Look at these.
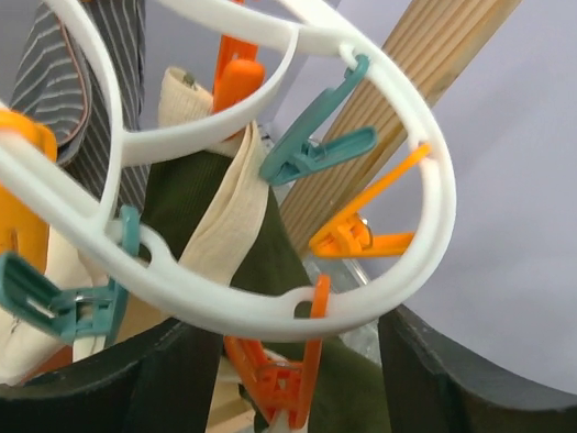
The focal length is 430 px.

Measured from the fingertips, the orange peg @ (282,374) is 25 mm away.
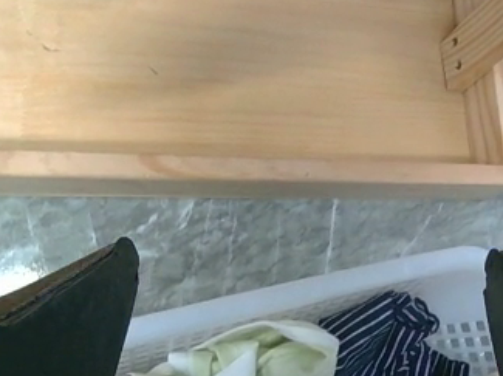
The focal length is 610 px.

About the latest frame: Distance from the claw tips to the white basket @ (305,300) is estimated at 194 mm.
